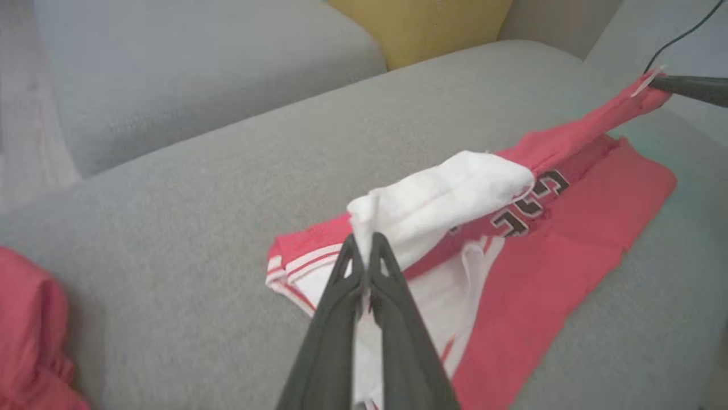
Question: Tell me how far into the scene the surface at (403, 124) sits, measured from the camera. No need to be exact.
Answer: 33 cm

Question: For this image, is the surface at (587, 209) less than 40 cm away from the camera? Answer yes or no.
Answer: Yes

Question: camera to the surface at (284, 249) distance pls
No need to be exact.
Answer: 21 cm

Question: camera to the cushion at (425, 31) distance pls
No need to be exact.
Answer: 54 cm

Question: Compared with the surface at (162, 394), is the surface at (570, 343) farther from the camera? Answer yes or no.
Answer: Yes

Question: For the surface at (198, 16) and the surface at (163, 352), whose distance to the camera is larger?
Answer: The surface at (198, 16)

